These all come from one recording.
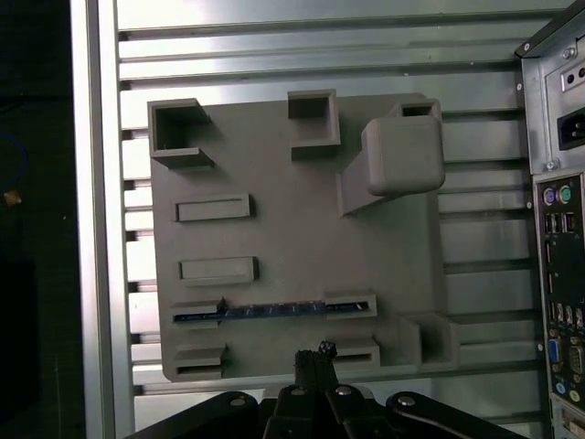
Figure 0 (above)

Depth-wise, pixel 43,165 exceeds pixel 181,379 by 85.3 cm.
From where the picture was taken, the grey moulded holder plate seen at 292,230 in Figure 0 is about 27.4 cm away.
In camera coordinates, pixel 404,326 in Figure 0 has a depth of 25.5 cm.
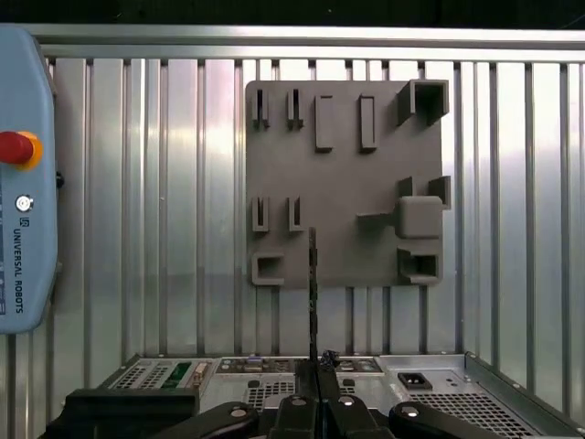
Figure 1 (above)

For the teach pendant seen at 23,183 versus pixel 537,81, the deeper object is pixel 537,81.
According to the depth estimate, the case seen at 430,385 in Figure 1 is 33.6 cm from the camera.
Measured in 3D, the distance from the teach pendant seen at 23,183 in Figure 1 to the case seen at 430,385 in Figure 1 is 42.6 cm.
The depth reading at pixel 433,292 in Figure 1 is 38.8 cm.
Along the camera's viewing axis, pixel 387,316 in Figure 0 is 27.3 cm out.
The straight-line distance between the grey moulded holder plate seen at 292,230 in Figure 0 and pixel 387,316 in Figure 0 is 9.7 cm.
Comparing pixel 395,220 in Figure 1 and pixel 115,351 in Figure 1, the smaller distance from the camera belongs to pixel 395,220 in Figure 1.
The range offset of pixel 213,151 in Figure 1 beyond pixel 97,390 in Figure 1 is 12.7 cm.
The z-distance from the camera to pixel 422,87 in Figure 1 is 35.1 cm.
